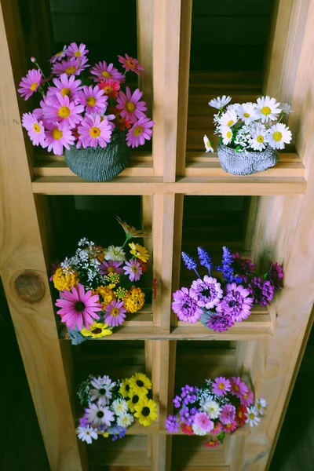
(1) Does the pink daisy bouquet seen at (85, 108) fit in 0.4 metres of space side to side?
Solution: Yes.
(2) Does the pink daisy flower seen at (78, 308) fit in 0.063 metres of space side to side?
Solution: No.
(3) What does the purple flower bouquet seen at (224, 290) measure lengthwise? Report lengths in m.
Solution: Somewhere around 0.24 metres.
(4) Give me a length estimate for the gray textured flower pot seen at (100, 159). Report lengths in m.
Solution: Best guess, 0.11 metres.
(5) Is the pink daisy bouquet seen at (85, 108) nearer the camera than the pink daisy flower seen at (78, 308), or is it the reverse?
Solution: I'd say the pink daisy bouquet.
